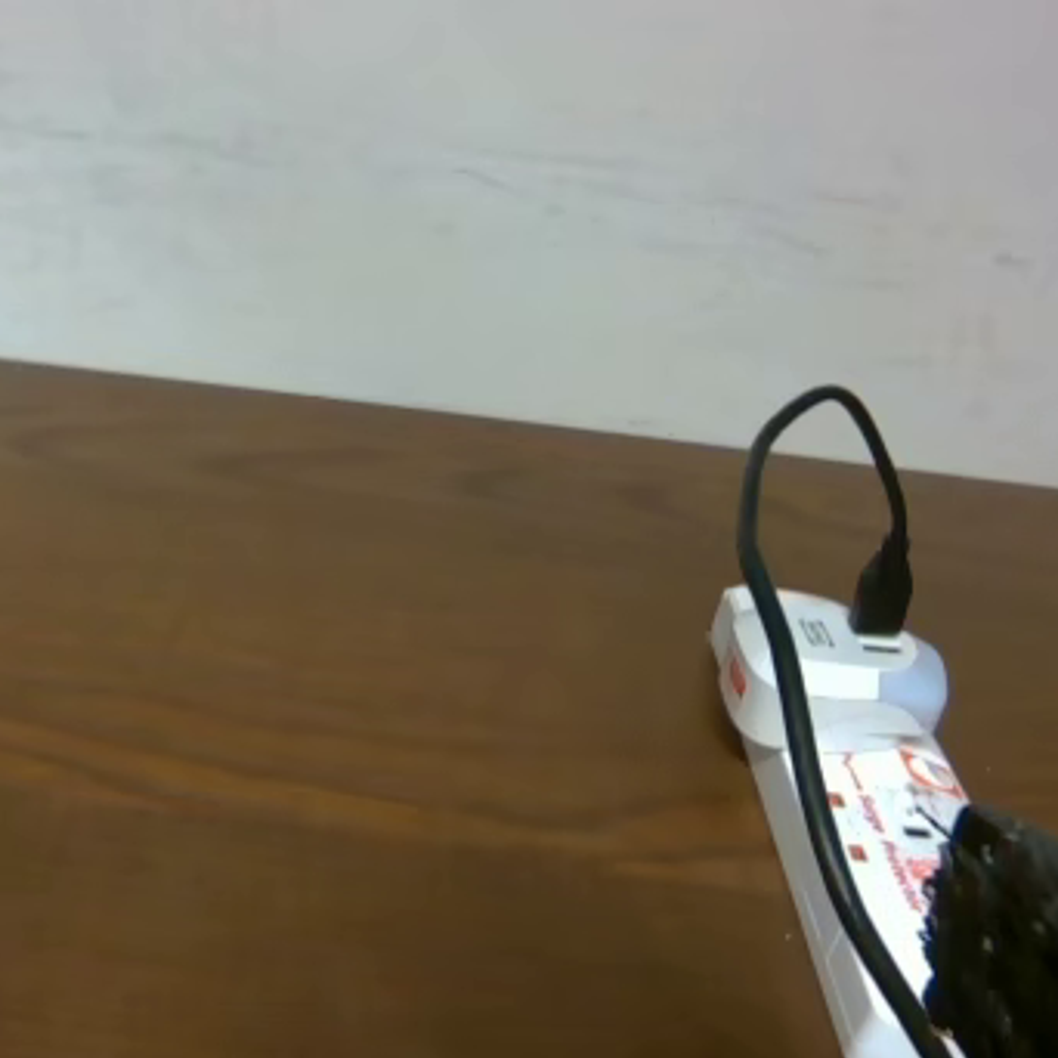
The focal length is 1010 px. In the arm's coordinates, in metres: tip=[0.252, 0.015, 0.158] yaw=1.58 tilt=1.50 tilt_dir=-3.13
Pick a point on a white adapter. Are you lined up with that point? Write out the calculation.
White adapter: pixel (873, 679)
Spot straight below the gripper: below the picture
Gap right in the picture ~ 0.162 m
Gap up in the picture ~ 0.207 m
Picture right, in the arm's axes = (cos(yaw), sin(yaw)) = (cos(1.58), sin(1.58)) = (-0.009, 1.000)
Picture up, in the arm's axes = (-sin(yaw), cos(yaw)) = (-1.000, -0.009)
Move = gap right * picture right + gap up * picture up = 0.162 * (-0.009, 1.000) + 0.207 * (-1.000, -0.009) = (-0.208, 0.160) m
New position = tip + move = (0.252, 0.015) + (-0.208, 0.160) = (0.044, 0.175) m
Length of the move = sqrt((-0.208)**2 + 0.160**2) = 0.262 m
Lined up (within 0.02 m)? 0.262 >= 0.02, so no
